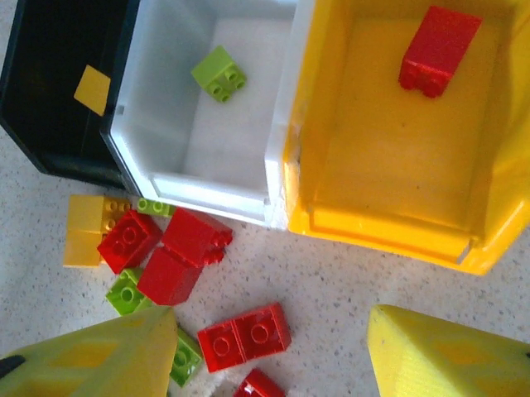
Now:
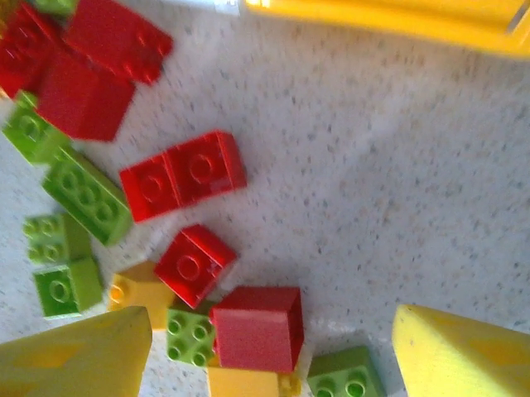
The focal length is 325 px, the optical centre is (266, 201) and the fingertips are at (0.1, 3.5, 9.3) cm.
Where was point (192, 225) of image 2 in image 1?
[250, 370]
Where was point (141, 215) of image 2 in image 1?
[213, 366]
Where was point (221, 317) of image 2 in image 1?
out of view
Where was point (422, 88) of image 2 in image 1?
[412, 275]
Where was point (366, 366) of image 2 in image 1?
out of view
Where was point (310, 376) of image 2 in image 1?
out of view
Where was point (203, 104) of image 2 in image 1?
[255, 277]
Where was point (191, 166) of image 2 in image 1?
[252, 332]
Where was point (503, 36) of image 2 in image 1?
[456, 264]
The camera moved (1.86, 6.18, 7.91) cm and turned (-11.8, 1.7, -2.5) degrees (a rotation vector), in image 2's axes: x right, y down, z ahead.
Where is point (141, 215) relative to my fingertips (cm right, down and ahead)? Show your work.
Match in image 1: (213, 366)
Lens distortion: small
Corrected for the turn = (213, 366) rotated by (11.8, -1.7, 2.5) degrees = (202, 287)
Parallax in y = 287 - 215 = 72 px
Pixels from centre = 287 - 201 = 86 px
Depth = (focal length * move down - pixels from centre * move ahead) / parallax = (325 * 6.18 - 86 * 7.91) / 72 = (2008.5 - 680.26) / 72 = 1328.24 / 72 = 18.4 cm
Right of the camera = (x - centre x) * depth / focal length = (141 - 266) * 18.4 / 325 = -7.1 cm
Down from the camera = (y - centre y) * depth / focal length = (215 - 201) * 18.4 / 325 = 0.8 cm
From the fingertips = (right, down, depth) - fingertips = (-7.1, 0.8, 18.4) - (0.1, 3.5, 9.3) = (-7.2, -2.7, 9.1) cm
If I closed now, would that point be between the fingertips? no
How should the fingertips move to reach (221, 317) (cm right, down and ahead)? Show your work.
Match in image 1: out of view, so can't triangulate
Depth by eye ~ 16.0 cm
Right of the camera = (x - centre x) * depth / focal length = (221 - 266) * 16.0 / 325 = -2.2 cm
Down from the camera = (y - centre y) * depth / focal length = (317 - 201) * 16.0 / 325 = 5.7 cm
From the fingertips = (right, down, depth) - fingertips = (-2.2, 5.7, 16.0) - (0.1, 3.5, 9.3) = (-2.3, 2.2, 6.7) cm
If I closed now, would that point be between the fingertips? no
